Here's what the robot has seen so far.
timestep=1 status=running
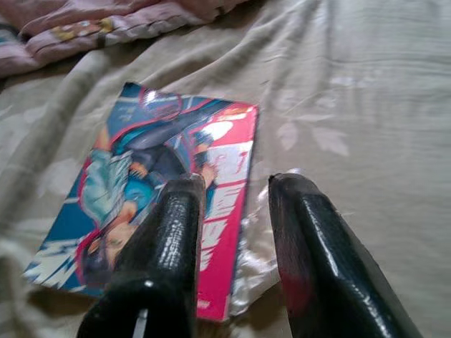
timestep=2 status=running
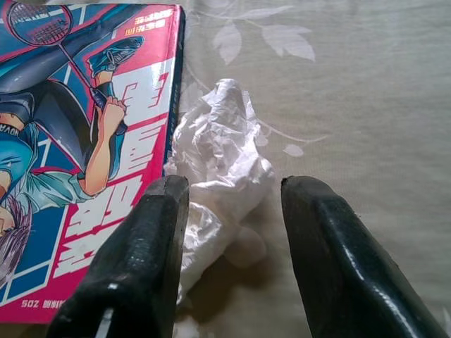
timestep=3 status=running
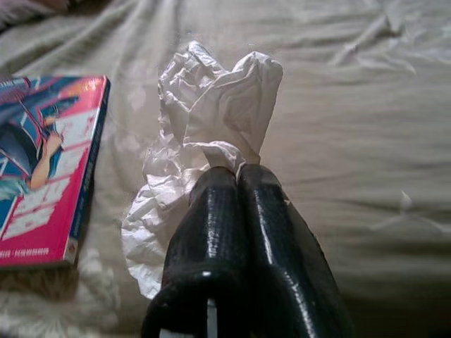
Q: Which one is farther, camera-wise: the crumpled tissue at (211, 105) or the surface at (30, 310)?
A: surface at (30, 310)
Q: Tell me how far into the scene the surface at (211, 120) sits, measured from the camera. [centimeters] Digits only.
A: 11.4
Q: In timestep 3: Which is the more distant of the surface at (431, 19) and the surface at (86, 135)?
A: surface at (431, 19)
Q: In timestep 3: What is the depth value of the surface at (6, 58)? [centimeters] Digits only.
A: 33.9
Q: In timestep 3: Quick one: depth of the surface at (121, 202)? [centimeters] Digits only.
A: 23.6
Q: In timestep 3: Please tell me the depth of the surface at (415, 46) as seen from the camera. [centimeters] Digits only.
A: 38.4
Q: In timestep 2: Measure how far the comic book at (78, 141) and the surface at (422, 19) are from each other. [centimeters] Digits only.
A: 24.7
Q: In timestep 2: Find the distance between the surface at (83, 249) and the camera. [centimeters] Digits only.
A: 14.2
